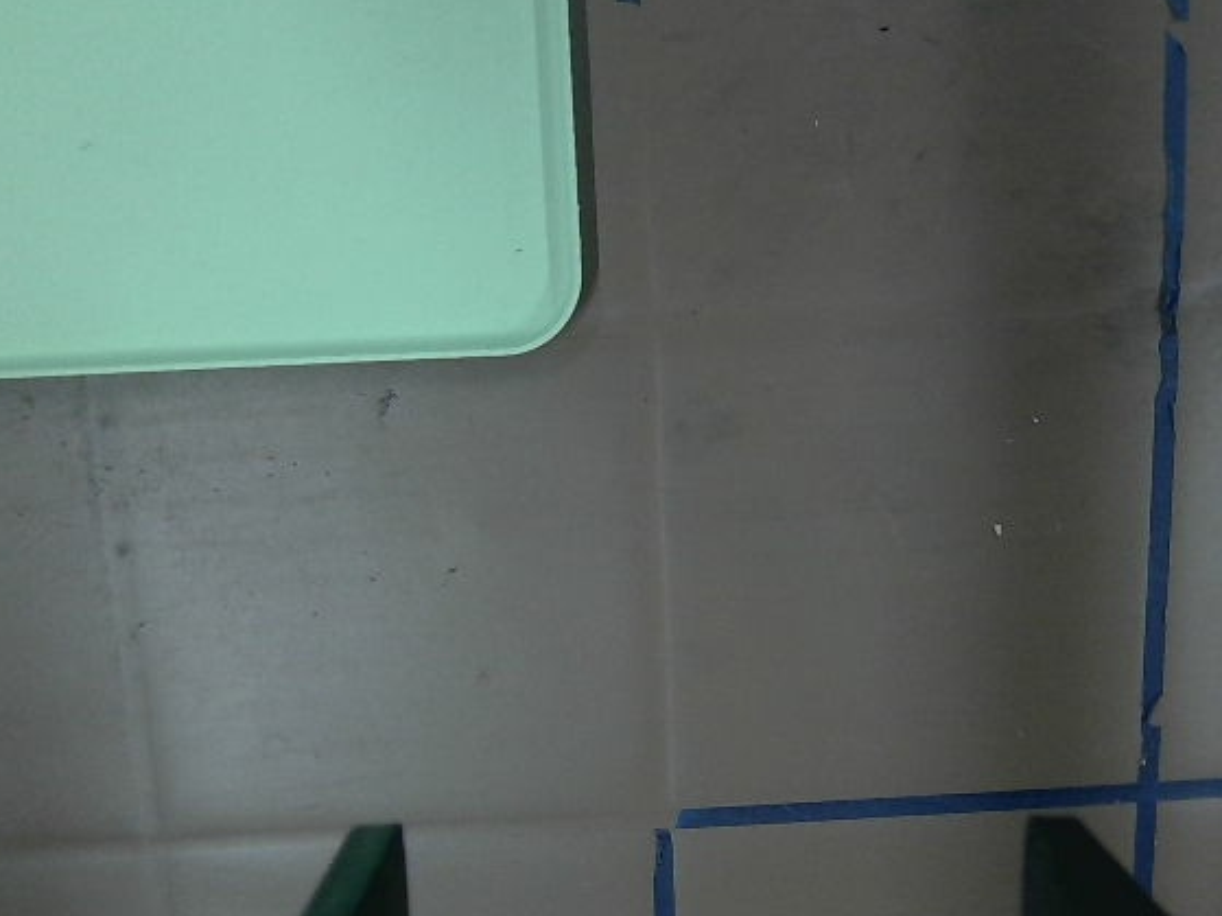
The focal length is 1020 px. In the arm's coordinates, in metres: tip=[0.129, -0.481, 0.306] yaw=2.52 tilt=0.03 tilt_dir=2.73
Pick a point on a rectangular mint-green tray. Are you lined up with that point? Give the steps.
Rectangular mint-green tray: at (208, 160)
Spot straight below the gripper: (645, 543)
Offset right in the picture ≈ -0.182 m
Offset up in the picture ≈ 0.171 m
Picture right, in the arm's axes = (cos(yaw), sin(yaw)) = (cos(2.52), sin(2.52)) = (-0.813, 0.582)
Picture up, in the arm's axes = (-sin(yaw), cos(yaw)) = (-0.582, -0.813)
Move = offset right × picture right + offset up × picture up = -0.182 × (-0.813, 0.582) + 0.171 × (-0.582, -0.813) = (0.048, -0.245) m
Goal = tip + move = (0.129, -0.481) + (0.048, -0.245) = (0.177, -0.726) m
Length of the move = √(0.048² + (-0.245)²) = 0.250 m
Lined up (within 0.02 m)? 0.250 ≥ 0.02, so no
